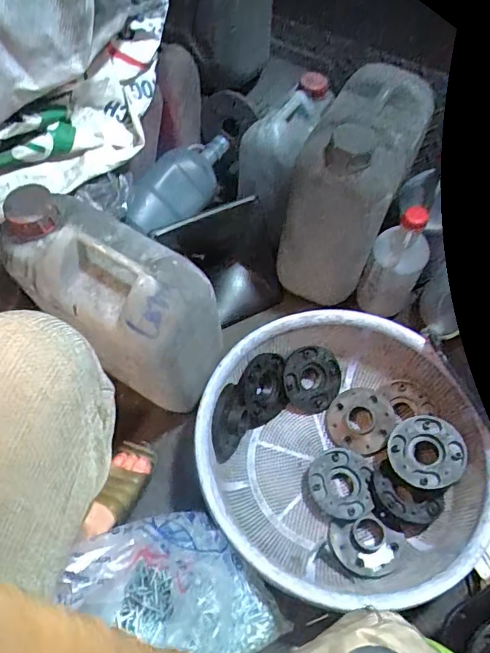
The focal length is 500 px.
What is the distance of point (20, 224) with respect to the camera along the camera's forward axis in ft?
1.74

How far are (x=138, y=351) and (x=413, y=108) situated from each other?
48.6cm

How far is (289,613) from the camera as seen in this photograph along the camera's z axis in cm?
63.4

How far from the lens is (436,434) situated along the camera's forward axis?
0.68m

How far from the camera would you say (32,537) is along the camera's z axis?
0.29 metres

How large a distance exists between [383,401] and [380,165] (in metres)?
0.33

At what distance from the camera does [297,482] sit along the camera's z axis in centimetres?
71.3

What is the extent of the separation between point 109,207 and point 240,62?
1.354ft

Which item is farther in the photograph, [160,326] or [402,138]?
[402,138]

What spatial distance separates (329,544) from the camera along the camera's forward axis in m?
0.66

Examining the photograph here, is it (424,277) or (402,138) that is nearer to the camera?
(402,138)

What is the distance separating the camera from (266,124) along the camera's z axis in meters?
0.73

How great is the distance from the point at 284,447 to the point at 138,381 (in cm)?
23.5

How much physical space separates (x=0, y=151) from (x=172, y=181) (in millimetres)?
313

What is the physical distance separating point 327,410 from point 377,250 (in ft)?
0.82

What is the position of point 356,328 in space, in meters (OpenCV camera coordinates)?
(0.164, 0.003, 0.738)

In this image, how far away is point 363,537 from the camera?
0.67 m

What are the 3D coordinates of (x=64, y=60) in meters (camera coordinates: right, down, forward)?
(-0.202, -0.298, 0.564)

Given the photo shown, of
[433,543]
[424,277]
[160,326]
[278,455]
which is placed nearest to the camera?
[160,326]

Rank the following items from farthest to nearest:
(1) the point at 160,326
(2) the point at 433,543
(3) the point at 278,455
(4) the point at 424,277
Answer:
1. (4) the point at 424,277
2. (3) the point at 278,455
3. (2) the point at 433,543
4. (1) the point at 160,326

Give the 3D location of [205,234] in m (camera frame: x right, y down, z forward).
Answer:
(-0.064, -0.151, 0.825)

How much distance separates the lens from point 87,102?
2.233ft
